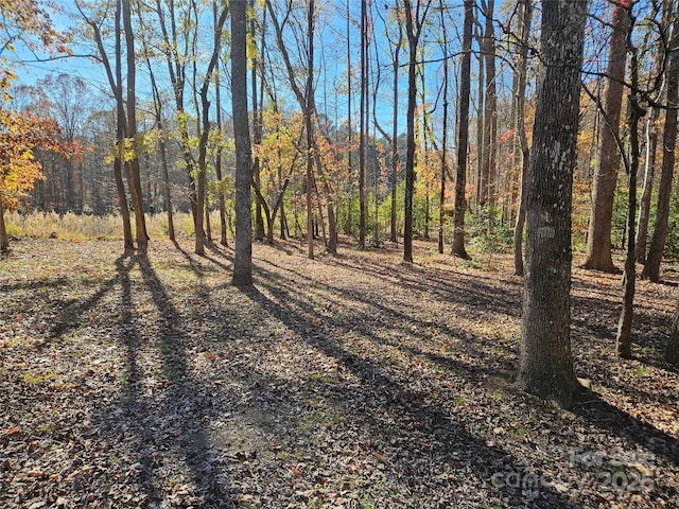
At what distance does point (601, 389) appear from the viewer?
3475mm

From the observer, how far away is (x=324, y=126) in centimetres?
2158

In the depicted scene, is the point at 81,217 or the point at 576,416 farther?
the point at 81,217

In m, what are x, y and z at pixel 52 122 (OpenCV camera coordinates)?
(-5.74, -2.64, 7.04)

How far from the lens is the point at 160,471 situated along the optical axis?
95.8 inches

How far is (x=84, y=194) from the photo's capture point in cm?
4197

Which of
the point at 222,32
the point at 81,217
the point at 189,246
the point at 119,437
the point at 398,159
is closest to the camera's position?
the point at 119,437

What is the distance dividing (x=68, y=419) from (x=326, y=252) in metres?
11.3

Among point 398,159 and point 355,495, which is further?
point 398,159

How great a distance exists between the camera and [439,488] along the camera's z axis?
238cm

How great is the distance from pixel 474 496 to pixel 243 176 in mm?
6522

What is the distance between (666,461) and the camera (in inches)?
101

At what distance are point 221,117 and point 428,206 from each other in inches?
444

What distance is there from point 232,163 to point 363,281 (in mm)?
25143

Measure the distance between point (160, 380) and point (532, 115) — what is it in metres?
13.4

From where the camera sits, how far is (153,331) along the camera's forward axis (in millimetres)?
4961

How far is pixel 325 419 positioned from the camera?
123 inches

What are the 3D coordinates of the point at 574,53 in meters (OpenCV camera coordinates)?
(1.91, -1.63, 2.86)

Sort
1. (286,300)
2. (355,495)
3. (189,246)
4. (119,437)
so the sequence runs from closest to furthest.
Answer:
1. (355,495)
2. (119,437)
3. (286,300)
4. (189,246)

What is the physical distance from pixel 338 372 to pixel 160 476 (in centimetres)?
202

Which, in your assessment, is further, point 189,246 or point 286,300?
point 189,246

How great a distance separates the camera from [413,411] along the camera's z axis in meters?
3.26

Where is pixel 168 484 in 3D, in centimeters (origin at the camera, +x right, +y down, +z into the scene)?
(-113, 152, 233)
